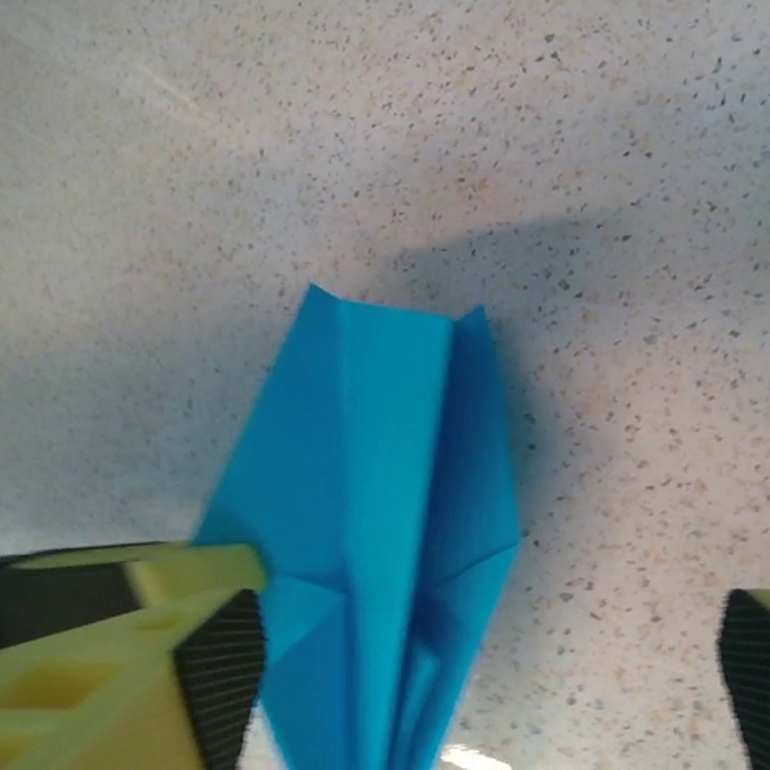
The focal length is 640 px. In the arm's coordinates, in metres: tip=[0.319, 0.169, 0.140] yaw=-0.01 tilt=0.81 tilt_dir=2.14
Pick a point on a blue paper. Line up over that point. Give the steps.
Blue paper: pixel (366, 483)
Spot straight below the gripper: (695, 557)
Gap right in the picture ≈ -0.085 m
Gap up in the picture ≈ 0.024 m
Picture right, in the arm's axes = (cos(yaw), sin(yaw)) = (cos(-0.01), sin(-0.01)) = (1.000, -0.010)
Picture up, in the arm's axes = (-sin(yaw), cos(yaw)) = (0.010, 1.000)
Move = gap right × picture right + gap up × picture up = -0.085 × (1.000, -0.010) + 0.024 × (0.010, 1.000) = (-0.085, 0.025) m
Target = tip + move = (0.319, 0.169) + (-0.085, 0.025) = (0.234, 0.194) m
Distance to move = √((-0.085)² + 0.025²) = 0.089 m
Already lined up (within 0.02 m)? 0.089 ≥ 0.02, so no
